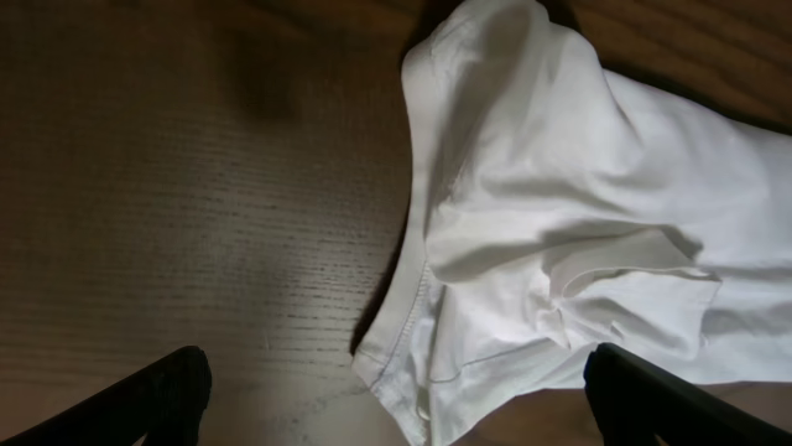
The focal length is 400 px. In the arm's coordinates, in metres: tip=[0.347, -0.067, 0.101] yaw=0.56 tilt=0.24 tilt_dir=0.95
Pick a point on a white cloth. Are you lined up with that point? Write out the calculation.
White cloth: pixel (600, 221)
Where the gripper would land: (346, 211)
Error right in the image ≈ 0.135 m
Error up in the image ≈ -0.009 m
Image right, in the arm's axes = (cos(yaw), sin(yaw)) = (cos(0.56), sin(0.56)) = (0.847, 0.531)
Image up, in the arm's axes = (-sin(yaw), cos(yaw)) = (-0.531, 0.847)
Move = error right · image right + error up · image up = 0.135 · (0.847, 0.531) + (-0.009) · (-0.531, 0.847) = (0.119, 0.064) m
Goal = tip + move = (0.347, -0.067) + (0.119, 0.064) = (0.466, -0.003) m
Length of the move = √(0.119² + 0.064²) = 0.135 m
Lined up (within 0.02 m)? 0.135 ≥ 0.02, so no
